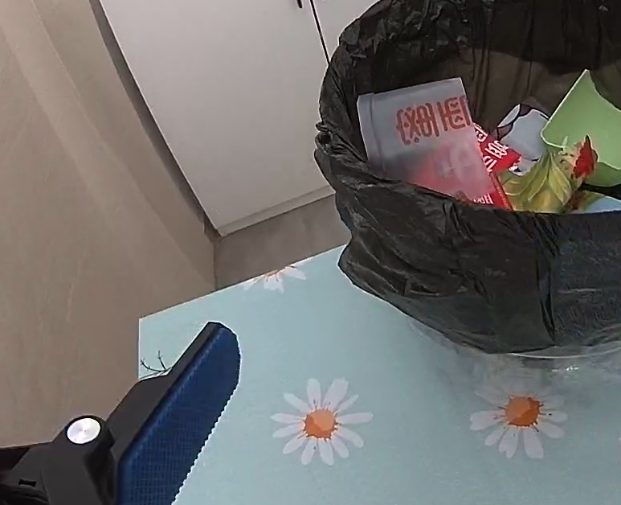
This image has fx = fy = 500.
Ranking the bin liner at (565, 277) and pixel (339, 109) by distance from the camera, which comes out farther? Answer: pixel (339, 109)
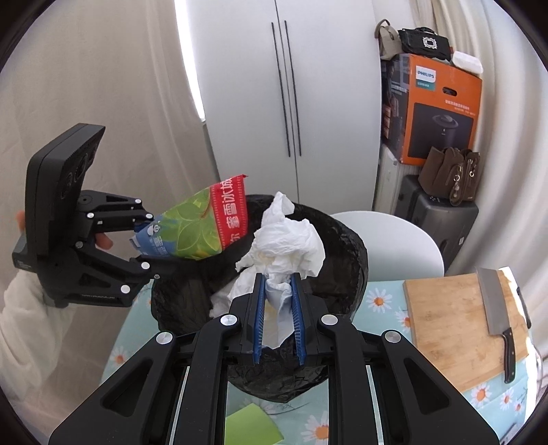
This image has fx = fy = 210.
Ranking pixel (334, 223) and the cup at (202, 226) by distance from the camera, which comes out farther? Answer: pixel (334, 223)
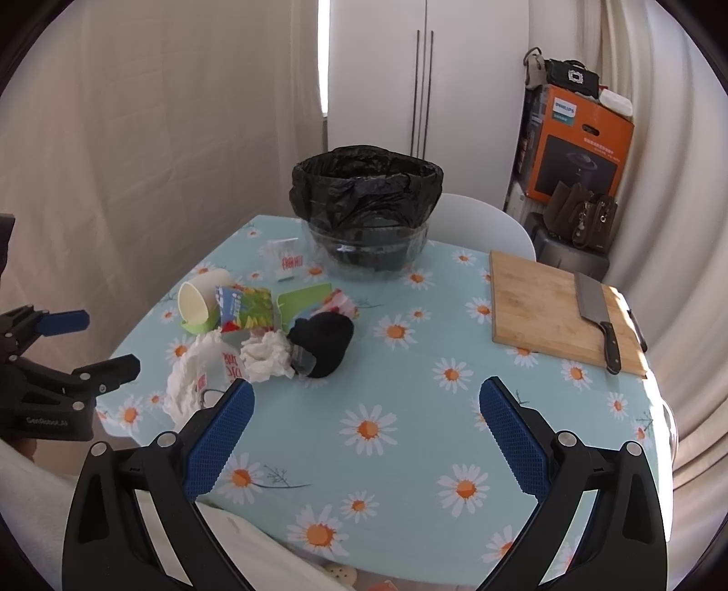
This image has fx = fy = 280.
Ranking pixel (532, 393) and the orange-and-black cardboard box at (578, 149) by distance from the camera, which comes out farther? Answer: the orange-and-black cardboard box at (578, 149)
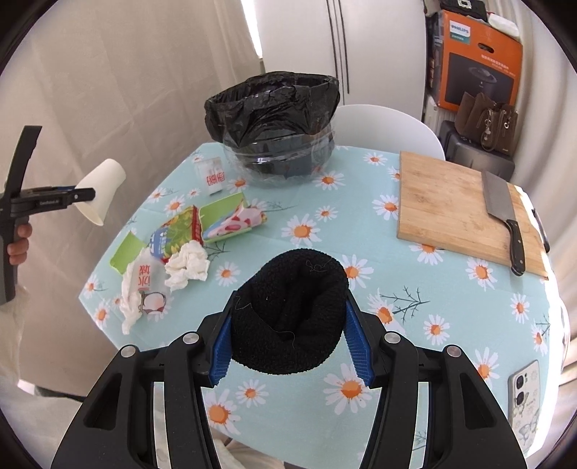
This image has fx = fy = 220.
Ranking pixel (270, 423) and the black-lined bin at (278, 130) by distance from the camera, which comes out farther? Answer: the black-lined bin at (278, 130)
